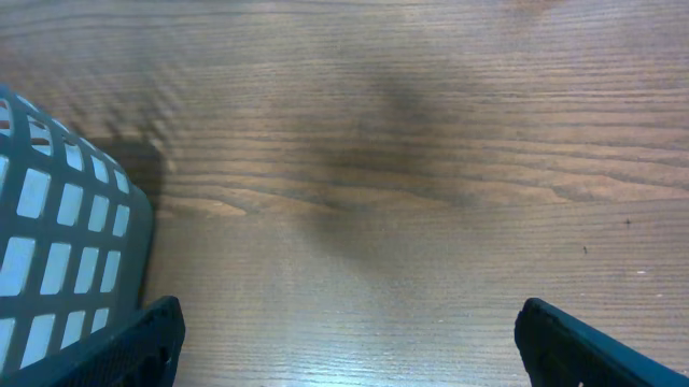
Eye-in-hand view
fingertips to the basket at x=75, y=210 = 179 millimeters.
